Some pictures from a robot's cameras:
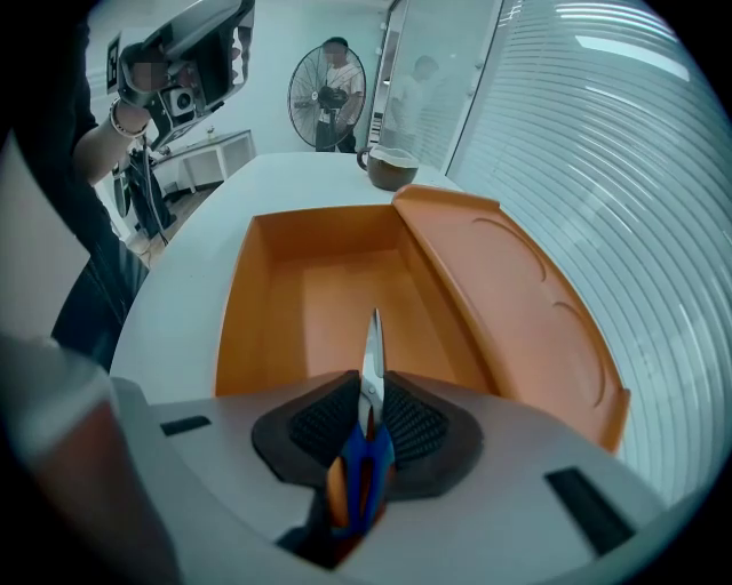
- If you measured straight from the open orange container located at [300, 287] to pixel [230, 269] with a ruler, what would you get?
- Around 92 mm
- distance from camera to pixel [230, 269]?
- Around 159 mm
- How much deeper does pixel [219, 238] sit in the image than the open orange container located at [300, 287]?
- Around 31 mm
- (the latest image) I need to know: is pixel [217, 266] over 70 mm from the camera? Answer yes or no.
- Yes
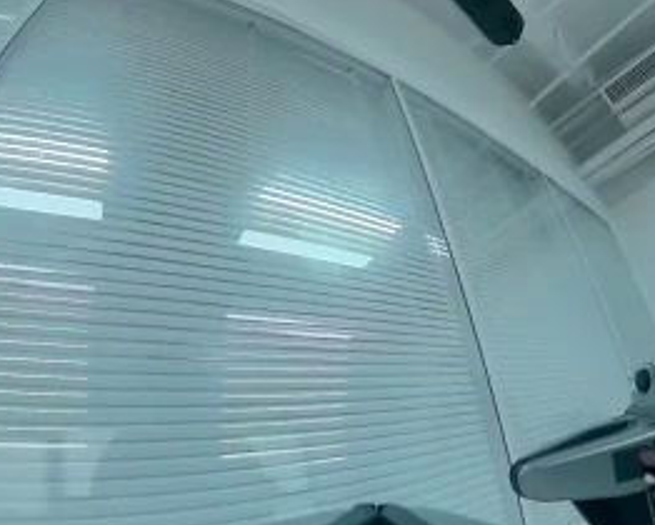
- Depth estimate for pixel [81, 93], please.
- Around 644 mm
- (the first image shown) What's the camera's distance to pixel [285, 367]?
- Around 112 mm
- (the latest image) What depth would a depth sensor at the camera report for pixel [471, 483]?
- Around 631 mm
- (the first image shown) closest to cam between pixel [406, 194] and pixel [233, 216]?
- Pixel [406, 194]
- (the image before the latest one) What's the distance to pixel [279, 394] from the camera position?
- Around 63 mm
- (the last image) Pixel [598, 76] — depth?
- Around 2251 mm
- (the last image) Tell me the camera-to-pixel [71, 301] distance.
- Around 475 mm
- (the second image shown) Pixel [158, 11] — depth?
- Around 888 mm
